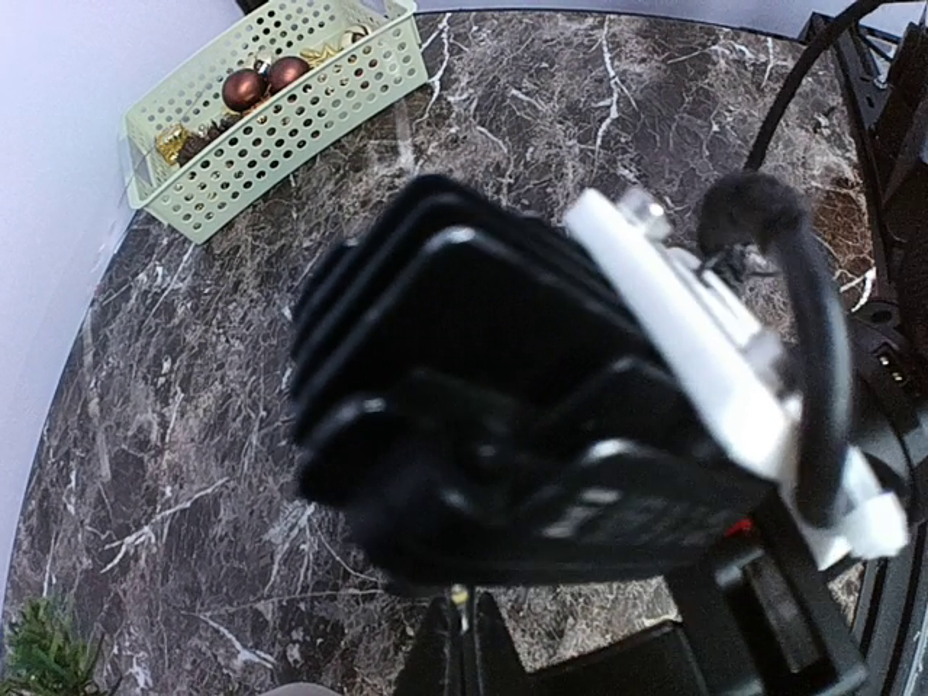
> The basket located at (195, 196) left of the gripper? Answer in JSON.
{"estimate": true}
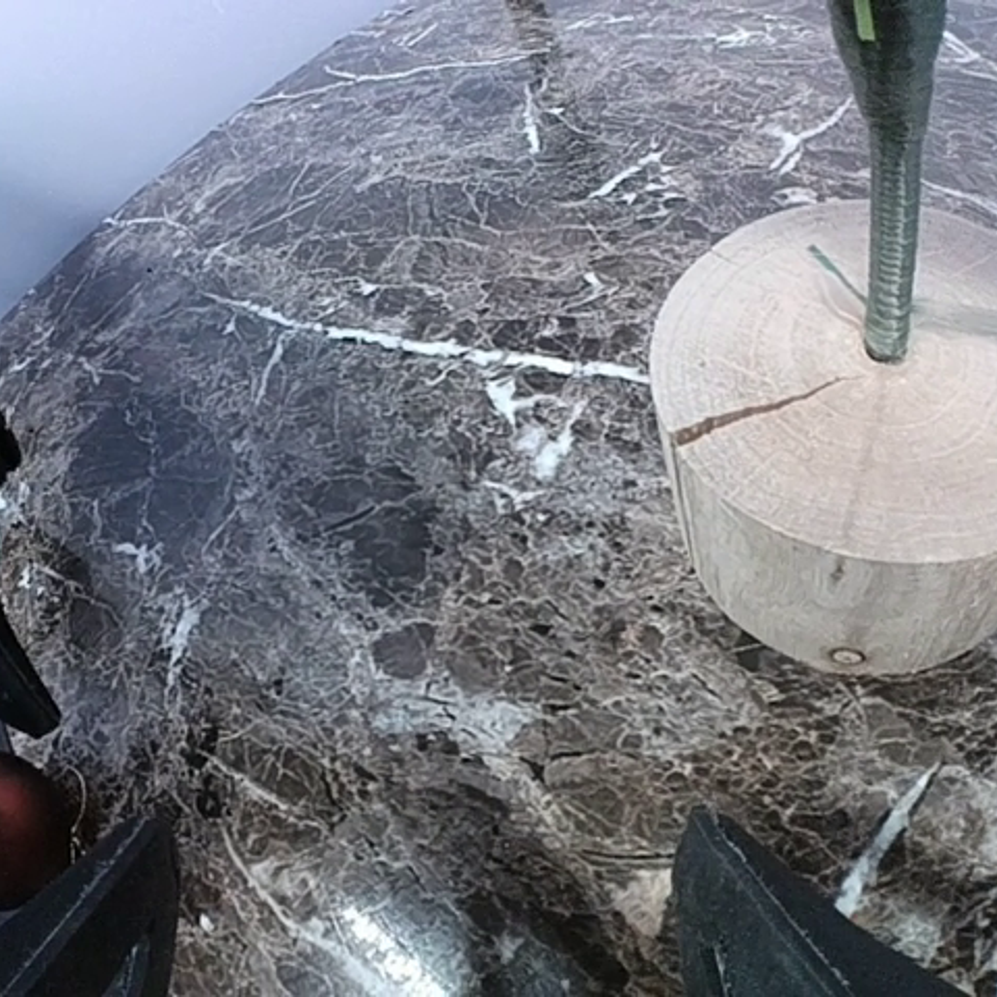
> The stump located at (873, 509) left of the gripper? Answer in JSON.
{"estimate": false}
